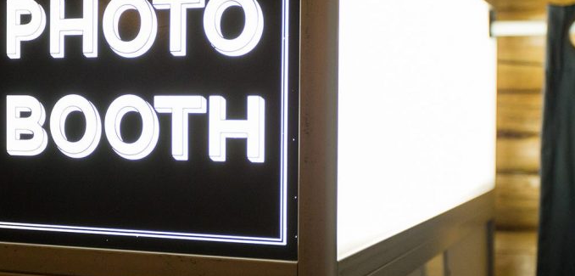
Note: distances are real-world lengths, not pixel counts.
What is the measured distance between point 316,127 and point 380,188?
1.39 ft

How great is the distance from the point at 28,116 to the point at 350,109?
0.58m

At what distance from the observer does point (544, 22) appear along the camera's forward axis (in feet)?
8.35

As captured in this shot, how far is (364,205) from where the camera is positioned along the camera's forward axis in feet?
5.16

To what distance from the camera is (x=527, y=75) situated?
9.95ft

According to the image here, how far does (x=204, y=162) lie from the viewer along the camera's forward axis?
1370 millimetres

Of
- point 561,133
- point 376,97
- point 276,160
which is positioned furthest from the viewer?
point 561,133

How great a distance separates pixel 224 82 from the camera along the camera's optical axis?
1356mm

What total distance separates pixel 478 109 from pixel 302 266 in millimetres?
1513

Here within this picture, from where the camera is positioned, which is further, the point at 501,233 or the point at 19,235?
the point at 501,233

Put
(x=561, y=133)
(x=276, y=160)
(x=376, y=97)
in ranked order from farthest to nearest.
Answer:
(x=561, y=133) → (x=376, y=97) → (x=276, y=160)

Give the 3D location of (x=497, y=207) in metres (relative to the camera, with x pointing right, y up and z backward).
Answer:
(0.77, -0.26, -3.08)

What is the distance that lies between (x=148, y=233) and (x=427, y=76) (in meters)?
0.96

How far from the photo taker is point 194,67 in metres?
1.37

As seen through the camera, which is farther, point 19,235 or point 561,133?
point 561,133

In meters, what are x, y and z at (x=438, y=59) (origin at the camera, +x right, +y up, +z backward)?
(0.40, 0.21, -2.18)

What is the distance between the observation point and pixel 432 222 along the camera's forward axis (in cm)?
199

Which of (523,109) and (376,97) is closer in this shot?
(376,97)

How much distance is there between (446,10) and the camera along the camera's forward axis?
2.23 meters

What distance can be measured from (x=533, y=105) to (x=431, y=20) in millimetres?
1099

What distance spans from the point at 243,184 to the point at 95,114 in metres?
0.29

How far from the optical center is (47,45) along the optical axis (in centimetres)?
144

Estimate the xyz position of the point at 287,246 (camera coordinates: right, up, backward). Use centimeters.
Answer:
(0, -18, -134)
